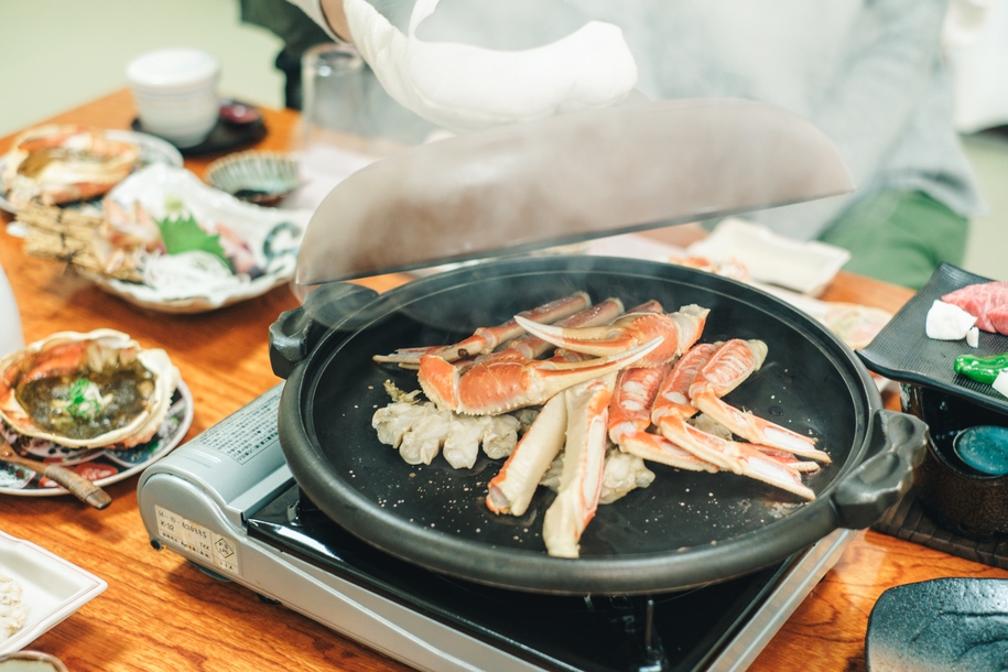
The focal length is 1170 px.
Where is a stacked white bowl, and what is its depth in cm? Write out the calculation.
Location: (176, 94)
Edges: (155, 51), (198, 143)
Apparent size = √((198 - 155)² + (143 - 51)²) = 102 px
Actual size ≈ 10.0 cm
Distance = focal length × actual size / apparent size = 1170 × 10.0 / 102 = 114.7 cm
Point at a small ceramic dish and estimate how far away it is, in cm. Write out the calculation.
Location: (772, 256)
Edges: (694, 242), (838, 270)
Apparent size = √((838 - 694)² + (270 - 242)²) = 147 px
Actual size ≈ 12.8 cm
Distance = focal length × actual size / apparent size = 1170 × 12.8 / 147 = 101.9 cm
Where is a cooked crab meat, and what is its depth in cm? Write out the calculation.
Location: (513, 379)
Edges: (423, 390), (659, 346)
Apparent size = √((659 - 423)² + (390 - 346)²) = 240 px
Actual size ≈ 14.3 cm
Distance = focal length × actual size / apparent size = 1170 × 14.3 / 240 = 69.7 cm
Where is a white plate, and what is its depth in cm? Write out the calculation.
Location: (185, 267)
Edges: (108, 196), (295, 253)
Apparent size = √((295 - 108)² + (253 - 196)²) = 195 px
Actual size ≈ 16.4 cm
Distance = focal length × actual size / apparent size = 1170 × 16.4 / 195 = 98.4 cm
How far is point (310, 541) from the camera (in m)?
0.662
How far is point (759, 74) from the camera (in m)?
1.065
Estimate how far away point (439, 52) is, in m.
0.620
